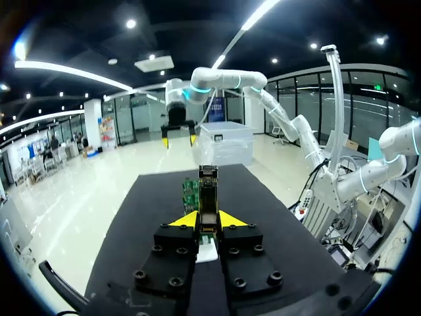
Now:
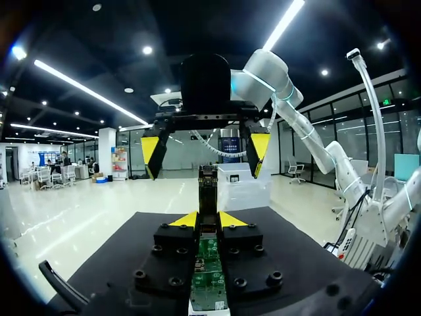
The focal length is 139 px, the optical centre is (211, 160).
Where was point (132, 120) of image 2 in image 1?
[116, 88]
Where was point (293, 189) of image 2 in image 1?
[277, 149]
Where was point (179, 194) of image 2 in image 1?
[167, 155]
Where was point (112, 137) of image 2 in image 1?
[98, 108]
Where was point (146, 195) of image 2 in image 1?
[136, 159]
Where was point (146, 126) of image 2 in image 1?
[130, 91]
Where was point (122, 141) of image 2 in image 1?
[108, 109]
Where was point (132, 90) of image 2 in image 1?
[116, 61]
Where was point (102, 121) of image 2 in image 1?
[86, 95]
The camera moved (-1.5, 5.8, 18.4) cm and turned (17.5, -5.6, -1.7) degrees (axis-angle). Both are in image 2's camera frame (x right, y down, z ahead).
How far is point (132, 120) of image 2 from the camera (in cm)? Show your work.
Same point in image 1: (116, 88)
Lens distortion: too large to triangulate
Depth by eye ~ 495.4 cm
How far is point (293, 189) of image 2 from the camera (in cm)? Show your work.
Same point in image 1: (277, 149)
Lens distortion: too large to triangulate
Depth by eye ~ 339.3 cm
